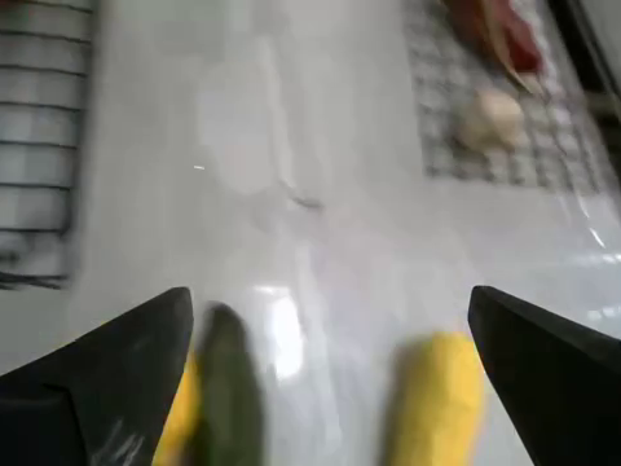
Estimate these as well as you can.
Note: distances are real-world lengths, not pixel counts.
Q1. Based on this photo, what's the distance between pixel (221, 429) and pixel (9, 347)?
A1. 0.12 m

Q2. Tell me if pixel (224, 102) is beyond 0.7 m from the camera. Answer yes or no.
A2. No

Q3. How much distance separates the camera from pixel (172, 201)?
A3. 0.27 m

Q4. What's the distance to pixel (43, 337) from the camera position?
A4. 0.22 m

Q5. Is pixel (174, 241) at a shallower depth than pixel (221, 429)? Answer yes or no.
A5. No

Q6. If I'm looking through this camera, how far away is pixel (467, 387)?
A6. 0.24 m

Q7. What's the distance from my viewpoint to pixel (9, 347)?
A7. 0.22 m

